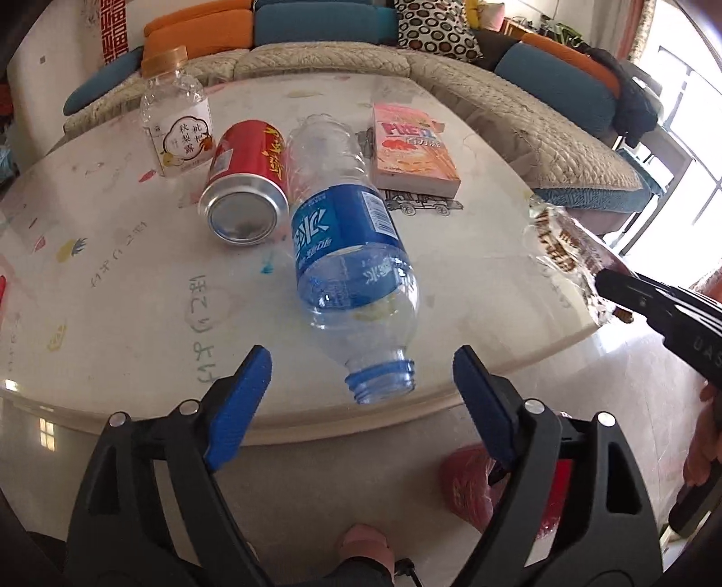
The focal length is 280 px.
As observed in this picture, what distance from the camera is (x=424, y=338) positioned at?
0.558 ft

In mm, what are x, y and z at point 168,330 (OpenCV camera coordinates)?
(-128, 32, 149)

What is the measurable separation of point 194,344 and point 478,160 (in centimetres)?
36.9

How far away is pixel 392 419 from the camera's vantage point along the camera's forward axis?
14.0 cm

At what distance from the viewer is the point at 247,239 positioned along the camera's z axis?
183mm

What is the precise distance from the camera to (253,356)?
3.93 inches

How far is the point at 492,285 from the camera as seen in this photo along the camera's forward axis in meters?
0.201

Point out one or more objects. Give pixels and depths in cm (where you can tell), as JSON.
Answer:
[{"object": "tabletop", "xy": [135, 294], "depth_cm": 15.9}, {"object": "red drink can", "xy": [246, 180], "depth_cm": 14.8}, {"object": "tan cap", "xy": [164, 62]}, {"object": "blue label", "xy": [347, 235], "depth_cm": 12.6}, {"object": "pink snack box", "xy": [413, 149], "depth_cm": 25.6}]

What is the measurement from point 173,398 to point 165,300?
0.071 meters

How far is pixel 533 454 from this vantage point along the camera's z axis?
0.051m

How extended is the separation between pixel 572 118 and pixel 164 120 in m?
1.456

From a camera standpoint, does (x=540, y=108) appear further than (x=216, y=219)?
Yes

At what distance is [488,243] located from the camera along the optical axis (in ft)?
0.746

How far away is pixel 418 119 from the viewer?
12.20 inches

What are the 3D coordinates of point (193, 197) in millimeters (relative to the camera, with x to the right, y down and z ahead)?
(-163, -81, 223)

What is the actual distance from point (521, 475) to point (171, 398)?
0.566 feet

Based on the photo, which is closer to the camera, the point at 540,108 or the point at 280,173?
the point at 280,173

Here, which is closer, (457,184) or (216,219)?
(216,219)
